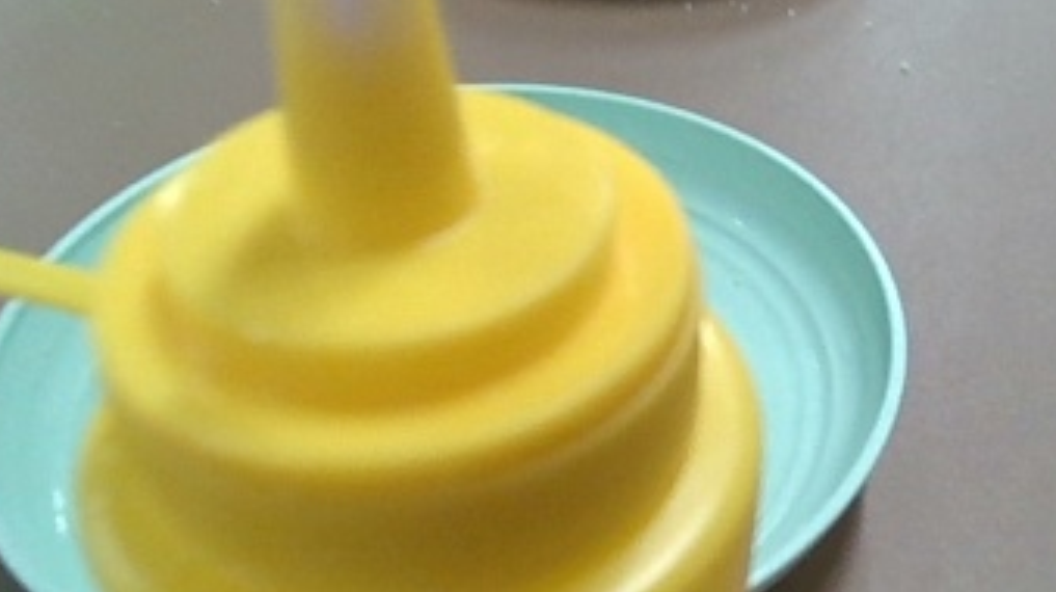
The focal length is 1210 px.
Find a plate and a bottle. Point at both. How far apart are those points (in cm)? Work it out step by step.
Plate: at (799, 285), depth ≈ 29.2 cm
Bottle: at (418, 481), depth ≈ 6.3 cm
Difference across the image ≈ 5.6 cm
Depth difference = 29.2 − 6.3 = 22.9 cm
Distance = √(difference across the image² + depth difference²) = √(5.6² + 22.9²) = 23.6 cm
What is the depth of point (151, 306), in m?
0.067
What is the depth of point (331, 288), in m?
0.065
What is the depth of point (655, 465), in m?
0.071
